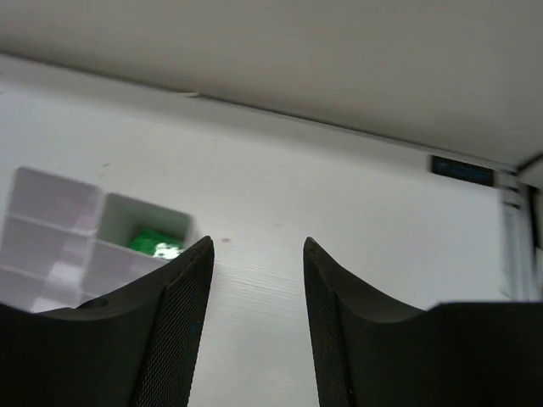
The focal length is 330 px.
the point at x=150, y=349/the point at x=405, y=117 closer to camera = the point at x=150, y=349
nearer item, the point at x=117, y=98 vs the point at x=506, y=123 = the point at x=506, y=123
the point at x=411, y=272 camera distance = 17.9 inches
direct distance the point at x=405, y=117–the point at x=506, y=123 = 5.2 inches
distance camera to the point at x=190, y=142 = 20.0 inches
the point at x=189, y=72 depth (from camera) = 20.1 inches
est. distance the point at x=411, y=272 to the point at x=150, y=349 = 17.4 inches
